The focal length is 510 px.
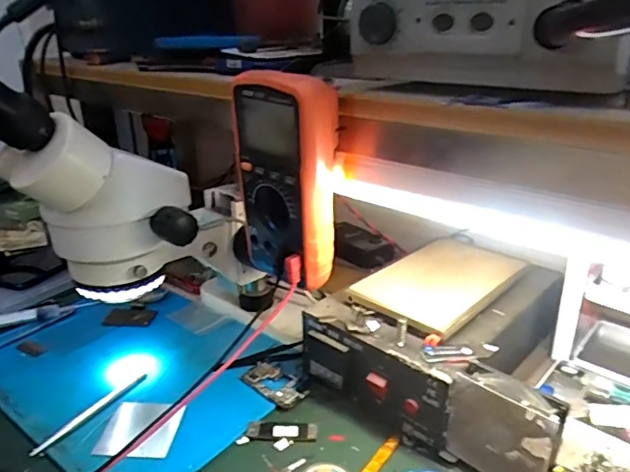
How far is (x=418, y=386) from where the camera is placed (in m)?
0.43

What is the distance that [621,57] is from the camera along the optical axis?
0.30m

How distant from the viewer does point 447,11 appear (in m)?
0.34

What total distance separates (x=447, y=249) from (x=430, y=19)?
1.016ft

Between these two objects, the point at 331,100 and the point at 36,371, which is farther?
the point at 36,371

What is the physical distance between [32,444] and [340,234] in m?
0.47

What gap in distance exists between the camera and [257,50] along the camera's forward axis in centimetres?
53.2

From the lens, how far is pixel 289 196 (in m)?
0.42

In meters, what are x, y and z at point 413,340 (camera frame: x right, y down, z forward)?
(0.088, 0.093, 0.452)

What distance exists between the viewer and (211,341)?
597mm

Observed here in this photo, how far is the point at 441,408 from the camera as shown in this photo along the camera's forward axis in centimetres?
42.0

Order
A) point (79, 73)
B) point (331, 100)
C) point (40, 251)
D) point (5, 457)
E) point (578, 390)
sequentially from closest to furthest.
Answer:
point (331, 100)
point (5, 457)
point (578, 390)
point (79, 73)
point (40, 251)

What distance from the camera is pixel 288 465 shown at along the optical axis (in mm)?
441

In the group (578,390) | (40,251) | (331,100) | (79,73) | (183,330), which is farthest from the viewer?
(40,251)

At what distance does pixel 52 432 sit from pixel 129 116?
1628mm

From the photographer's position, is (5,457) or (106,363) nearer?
(5,457)

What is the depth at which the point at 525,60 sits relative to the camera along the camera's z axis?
12.59 inches

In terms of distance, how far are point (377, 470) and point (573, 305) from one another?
273 mm

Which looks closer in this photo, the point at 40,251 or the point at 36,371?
the point at 36,371

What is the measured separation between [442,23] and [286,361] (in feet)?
1.25

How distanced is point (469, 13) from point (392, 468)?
14.30 inches

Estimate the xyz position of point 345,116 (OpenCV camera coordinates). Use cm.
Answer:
(2.5, -9.6, 40.8)

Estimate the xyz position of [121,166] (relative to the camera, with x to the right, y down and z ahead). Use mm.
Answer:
(-165, -59, 432)
